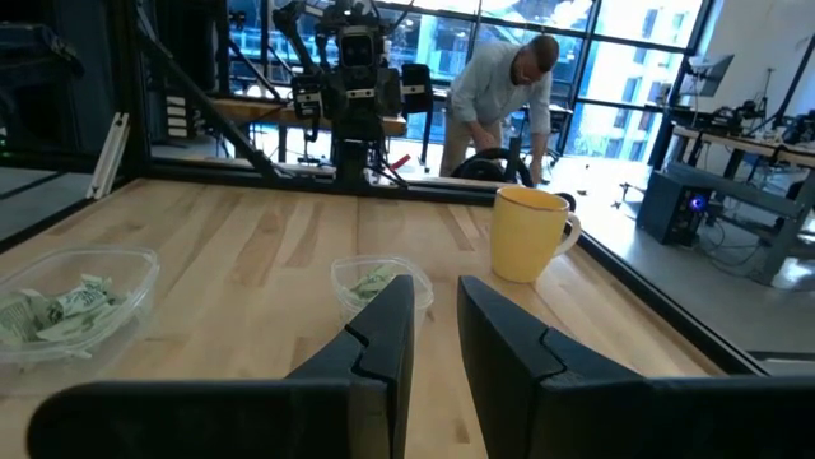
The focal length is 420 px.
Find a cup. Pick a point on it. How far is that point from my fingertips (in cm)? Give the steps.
Where the fingertips would meet: at (444, 299), depth ≈ 10.9 cm
Cup: at (530, 212), depth ≈ 46.5 cm
Forward = object depth − fingertip depth = 46.5 − 10.9 = 35.6 cm
Right of the fingertips ≈ 13.1 cm
Down from the fingertips ≈ -3.7 cm
Total distance = √(forward² + right² + down²) = √(35.6² + 13.1² + (-3.7)²) = 38.1 cm
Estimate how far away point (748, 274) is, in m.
2.855
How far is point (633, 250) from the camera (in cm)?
305.4
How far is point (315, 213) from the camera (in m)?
0.652
